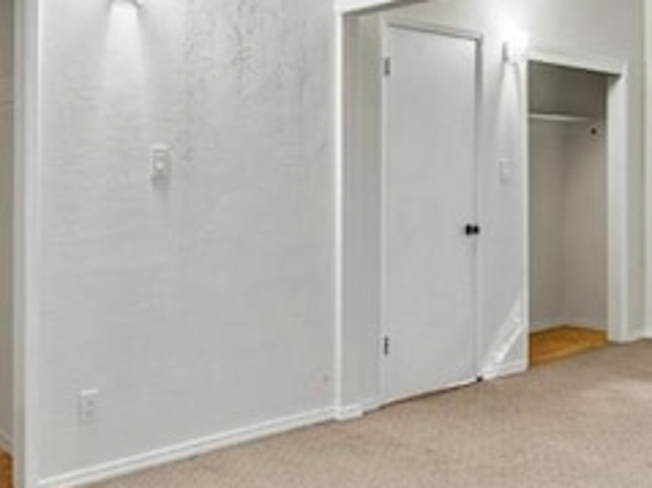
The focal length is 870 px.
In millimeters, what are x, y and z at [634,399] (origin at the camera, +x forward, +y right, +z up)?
(4802, 1659, -826)

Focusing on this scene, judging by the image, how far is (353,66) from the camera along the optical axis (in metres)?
4.28

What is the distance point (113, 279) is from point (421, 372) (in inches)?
79.4

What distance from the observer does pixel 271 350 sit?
13.2 ft

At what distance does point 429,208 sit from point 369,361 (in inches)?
36.9

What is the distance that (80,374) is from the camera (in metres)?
3.39

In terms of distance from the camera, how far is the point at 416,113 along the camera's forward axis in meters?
4.71

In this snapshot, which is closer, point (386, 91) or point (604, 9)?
point (386, 91)

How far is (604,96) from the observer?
6.70 metres

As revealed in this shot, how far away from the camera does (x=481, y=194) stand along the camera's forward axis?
16.9 ft

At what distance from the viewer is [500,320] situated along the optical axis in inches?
211

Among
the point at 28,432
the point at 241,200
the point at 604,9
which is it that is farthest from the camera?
the point at 604,9

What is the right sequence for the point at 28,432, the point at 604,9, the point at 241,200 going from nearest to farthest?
the point at 28,432 → the point at 241,200 → the point at 604,9

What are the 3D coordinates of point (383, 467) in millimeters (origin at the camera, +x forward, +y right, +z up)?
(3650, 232, -910)

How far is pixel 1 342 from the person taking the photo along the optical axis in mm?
3986

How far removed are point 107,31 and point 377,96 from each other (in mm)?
1576

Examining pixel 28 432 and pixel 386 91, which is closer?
pixel 28 432

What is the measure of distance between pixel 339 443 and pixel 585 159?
4.00 meters

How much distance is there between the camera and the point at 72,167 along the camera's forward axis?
130 inches

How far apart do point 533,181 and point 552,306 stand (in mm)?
1040

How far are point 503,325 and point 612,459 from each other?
1.65 metres

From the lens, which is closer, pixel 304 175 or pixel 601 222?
pixel 304 175

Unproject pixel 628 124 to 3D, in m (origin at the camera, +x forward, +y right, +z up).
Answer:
(6.43, 2.23, 0.90)
